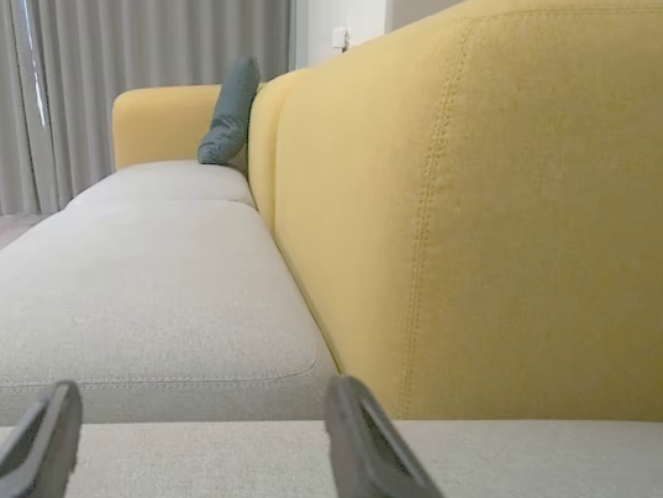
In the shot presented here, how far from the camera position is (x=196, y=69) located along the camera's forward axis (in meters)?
3.692

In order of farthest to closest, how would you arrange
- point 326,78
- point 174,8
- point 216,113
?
point 174,8 → point 216,113 → point 326,78

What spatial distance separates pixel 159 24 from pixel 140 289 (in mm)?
3230

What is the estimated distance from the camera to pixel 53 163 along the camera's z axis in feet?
11.854

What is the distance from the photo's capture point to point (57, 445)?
0.086 metres

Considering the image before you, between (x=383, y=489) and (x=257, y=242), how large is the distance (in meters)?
1.077

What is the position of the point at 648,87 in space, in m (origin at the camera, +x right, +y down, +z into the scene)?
(0.232, -0.117, 0.538)

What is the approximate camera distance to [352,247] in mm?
695

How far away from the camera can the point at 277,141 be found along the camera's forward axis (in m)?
1.667

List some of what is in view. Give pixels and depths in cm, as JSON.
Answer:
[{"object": "yellow backrest", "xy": [514, 202], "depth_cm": 53.7}]

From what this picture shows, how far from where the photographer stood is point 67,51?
11.557ft

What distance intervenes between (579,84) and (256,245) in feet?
2.220

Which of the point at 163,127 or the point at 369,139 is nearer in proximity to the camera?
the point at 369,139

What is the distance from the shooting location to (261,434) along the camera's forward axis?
0.412m

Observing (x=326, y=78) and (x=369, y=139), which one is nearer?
(x=369, y=139)

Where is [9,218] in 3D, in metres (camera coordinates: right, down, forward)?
(-1.944, -0.219, 3.479)

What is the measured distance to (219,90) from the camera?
9.247 ft

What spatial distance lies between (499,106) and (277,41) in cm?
342.0
